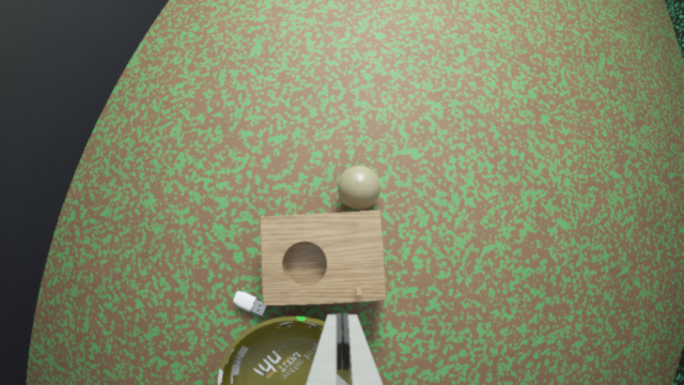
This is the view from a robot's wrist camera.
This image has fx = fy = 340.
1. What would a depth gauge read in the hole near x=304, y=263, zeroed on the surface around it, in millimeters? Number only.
18
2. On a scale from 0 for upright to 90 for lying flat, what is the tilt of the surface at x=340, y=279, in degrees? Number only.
90
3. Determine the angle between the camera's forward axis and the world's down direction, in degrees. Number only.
13
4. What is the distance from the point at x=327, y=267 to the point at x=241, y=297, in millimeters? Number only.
96
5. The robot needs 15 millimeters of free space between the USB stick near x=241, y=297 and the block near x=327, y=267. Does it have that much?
no
